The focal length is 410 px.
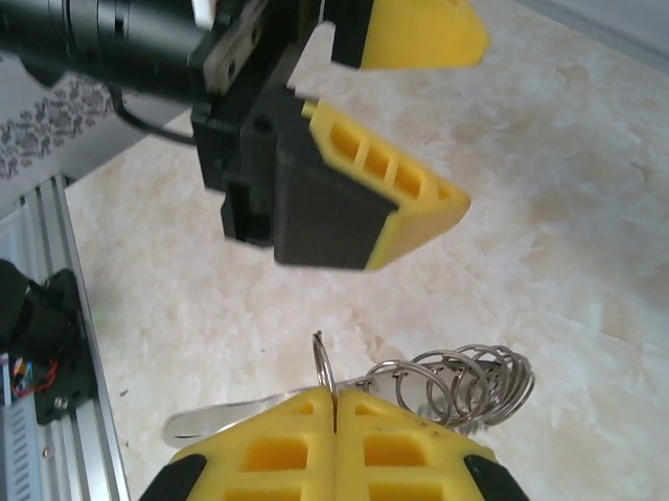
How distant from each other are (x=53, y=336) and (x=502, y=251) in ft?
1.625

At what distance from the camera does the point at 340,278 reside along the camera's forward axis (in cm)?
43.6

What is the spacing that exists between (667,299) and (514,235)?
0.132 metres

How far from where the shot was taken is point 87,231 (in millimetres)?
585

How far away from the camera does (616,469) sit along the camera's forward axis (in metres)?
0.298

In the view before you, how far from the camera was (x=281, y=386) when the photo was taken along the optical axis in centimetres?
39.7

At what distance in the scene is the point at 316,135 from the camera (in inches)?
4.47

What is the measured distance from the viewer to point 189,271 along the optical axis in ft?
1.630

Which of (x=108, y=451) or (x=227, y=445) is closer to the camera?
(x=227, y=445)

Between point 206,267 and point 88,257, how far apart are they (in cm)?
19.5

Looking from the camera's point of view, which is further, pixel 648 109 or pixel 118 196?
pixel 118 196

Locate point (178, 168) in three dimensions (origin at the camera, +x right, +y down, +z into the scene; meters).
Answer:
(-0.227, -0.126, 0.595)

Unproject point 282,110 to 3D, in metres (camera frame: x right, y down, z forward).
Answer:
(-0.015, -0.041, 0.115)

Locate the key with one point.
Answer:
(210, 423)

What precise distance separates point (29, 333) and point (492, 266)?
487 millimetres

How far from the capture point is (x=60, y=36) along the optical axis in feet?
0.493

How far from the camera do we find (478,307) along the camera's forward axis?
1.253ft

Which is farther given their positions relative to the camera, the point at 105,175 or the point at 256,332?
the point at 105,175
